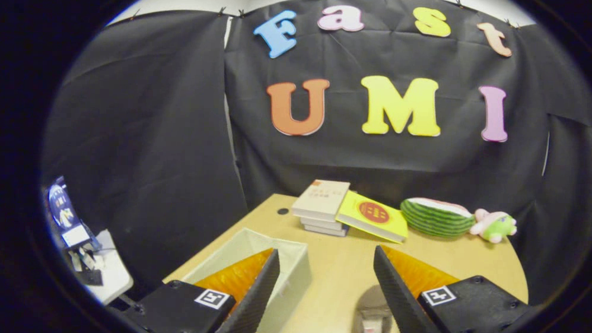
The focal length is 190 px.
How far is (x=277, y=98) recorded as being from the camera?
962mm

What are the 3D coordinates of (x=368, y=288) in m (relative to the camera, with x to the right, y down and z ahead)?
(0.183, 0.377, 0.399)

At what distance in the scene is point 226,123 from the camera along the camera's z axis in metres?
1.092

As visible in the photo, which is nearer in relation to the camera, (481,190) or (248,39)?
(481,190)

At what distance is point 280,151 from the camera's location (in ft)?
3.457

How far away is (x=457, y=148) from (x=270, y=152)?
3.147ft

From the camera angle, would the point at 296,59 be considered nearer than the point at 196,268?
No

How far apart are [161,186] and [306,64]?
3.296 feet

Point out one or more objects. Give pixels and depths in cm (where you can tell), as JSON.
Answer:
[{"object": "small pink-and-green plush toy", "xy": [493, 224]}, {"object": "round wooden desk", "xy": [341, 265], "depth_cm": 51.6}, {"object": "watermelon-slice plush toy", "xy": [437, 218], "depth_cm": 51.0}, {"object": "grey shoe", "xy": [372, 324]}, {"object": "open pale plastic storage box", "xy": [288, 265]}]

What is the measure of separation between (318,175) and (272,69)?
2.323 feet

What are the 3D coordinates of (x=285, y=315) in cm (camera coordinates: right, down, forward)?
(-4.3, 38.3, 31.5)

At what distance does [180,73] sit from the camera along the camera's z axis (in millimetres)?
788

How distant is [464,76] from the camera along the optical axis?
0.519 metres

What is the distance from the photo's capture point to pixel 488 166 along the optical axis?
584 mm

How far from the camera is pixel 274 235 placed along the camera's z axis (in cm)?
72.7

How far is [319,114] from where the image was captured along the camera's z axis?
897mm

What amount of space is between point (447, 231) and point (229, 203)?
116.6 cm

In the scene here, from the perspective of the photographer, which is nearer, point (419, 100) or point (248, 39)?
point (419, 100)
